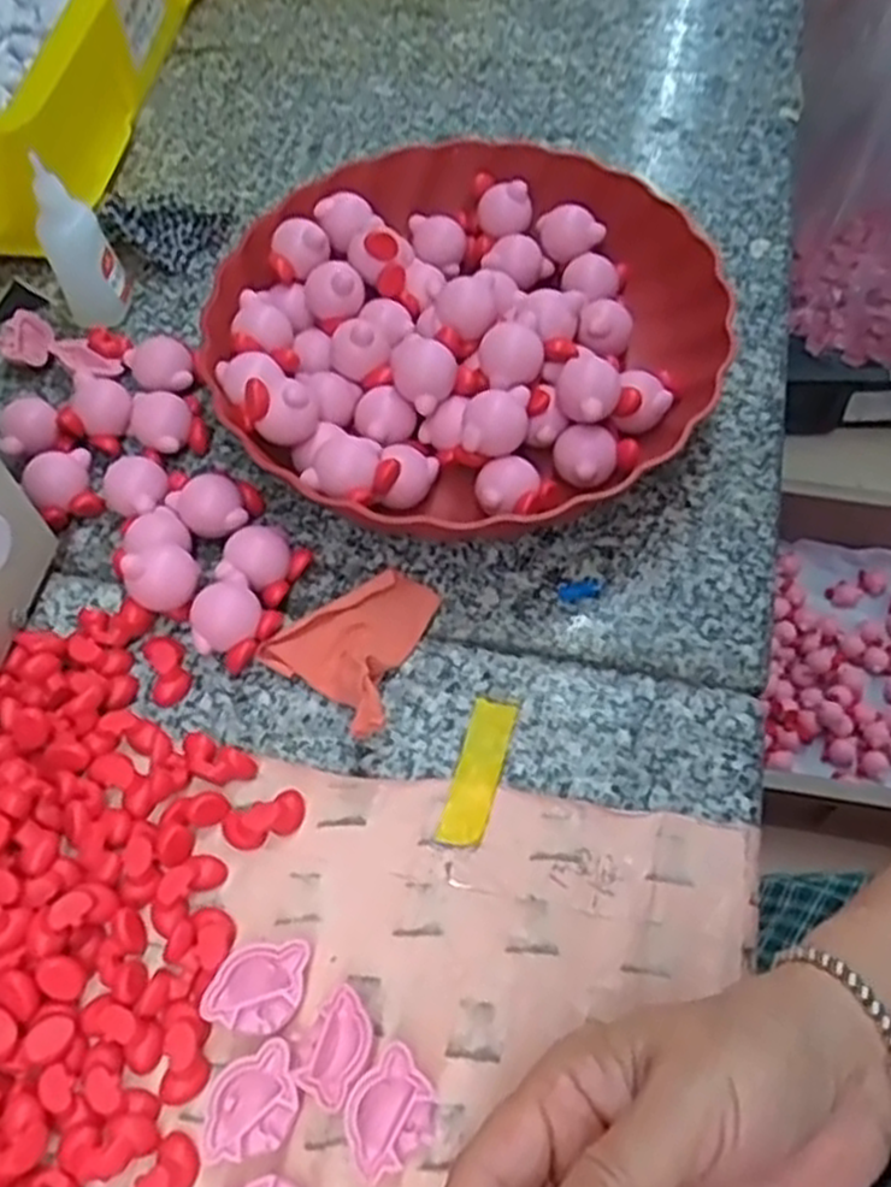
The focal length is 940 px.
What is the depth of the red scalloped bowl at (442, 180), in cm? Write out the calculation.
Endpoints: (200, 339), (733, 339)
True size ≈ 26.2 cm
Apparent size = 733 − 200 = 533 px
Distance from the camera = focal length × true size ÷ apparent size = 940 × 26.2 ÷ 533 = 46.2 cm
